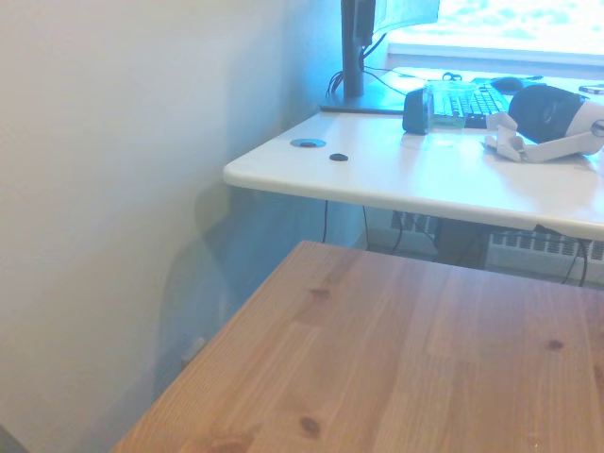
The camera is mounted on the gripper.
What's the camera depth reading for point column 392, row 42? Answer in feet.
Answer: The depth is 8.0 ft.
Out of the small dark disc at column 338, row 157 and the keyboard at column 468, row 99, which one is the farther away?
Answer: My answer is the keyboard.
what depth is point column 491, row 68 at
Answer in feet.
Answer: It's about 7.6 ft away.
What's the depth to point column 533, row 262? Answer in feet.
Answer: The camera is 6.5 ft from point column 533, row 262.
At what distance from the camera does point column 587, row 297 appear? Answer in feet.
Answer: It's about 2.0 ft away.
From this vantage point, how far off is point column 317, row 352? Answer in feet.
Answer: Roughly 1.7 ft from the viewpoint.
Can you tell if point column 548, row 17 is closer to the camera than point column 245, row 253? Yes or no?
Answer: No
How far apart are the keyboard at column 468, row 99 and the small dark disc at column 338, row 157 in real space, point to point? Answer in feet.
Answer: It's about 2.0 ft.
